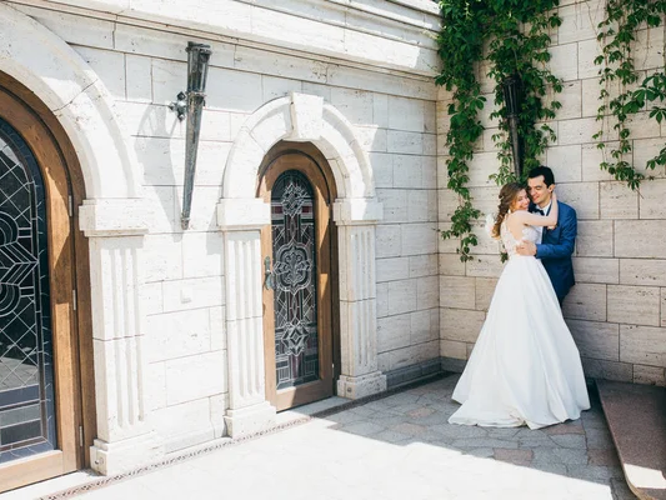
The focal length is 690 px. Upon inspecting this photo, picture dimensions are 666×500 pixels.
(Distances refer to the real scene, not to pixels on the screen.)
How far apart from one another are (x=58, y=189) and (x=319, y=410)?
9.07 ft

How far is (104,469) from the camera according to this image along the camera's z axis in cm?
439

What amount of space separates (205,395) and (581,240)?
353cm

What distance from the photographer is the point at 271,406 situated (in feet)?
17.7

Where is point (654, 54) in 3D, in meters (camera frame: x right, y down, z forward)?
(2.65, -1.61, 5.71)

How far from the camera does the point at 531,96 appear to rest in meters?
6.36

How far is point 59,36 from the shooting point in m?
4.17

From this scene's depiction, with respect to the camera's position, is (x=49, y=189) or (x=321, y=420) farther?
(x=321, y=420)

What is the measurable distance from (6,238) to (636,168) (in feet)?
16.0

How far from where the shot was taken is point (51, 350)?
14.3 feet

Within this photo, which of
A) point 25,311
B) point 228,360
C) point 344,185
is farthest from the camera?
point 344,185

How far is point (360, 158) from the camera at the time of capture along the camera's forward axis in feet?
20.1

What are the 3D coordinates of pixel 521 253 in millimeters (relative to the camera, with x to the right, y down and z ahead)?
(1542, 26, 5662)

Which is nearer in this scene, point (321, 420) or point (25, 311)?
point (25, 311)

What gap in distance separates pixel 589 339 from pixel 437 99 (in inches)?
108

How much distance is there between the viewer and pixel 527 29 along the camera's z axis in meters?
6.43

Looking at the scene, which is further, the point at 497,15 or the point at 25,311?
the point at 497,15

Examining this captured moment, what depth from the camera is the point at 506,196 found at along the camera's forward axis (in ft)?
18.8

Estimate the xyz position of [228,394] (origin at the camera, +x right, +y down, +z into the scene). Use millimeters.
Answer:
(-782, 1075, 5159)

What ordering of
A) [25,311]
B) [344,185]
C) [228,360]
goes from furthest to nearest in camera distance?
[344,185] → [228,360] → [25,311]

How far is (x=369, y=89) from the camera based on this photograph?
6.23 metres

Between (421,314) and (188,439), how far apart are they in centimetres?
287

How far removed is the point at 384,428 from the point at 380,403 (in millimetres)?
685
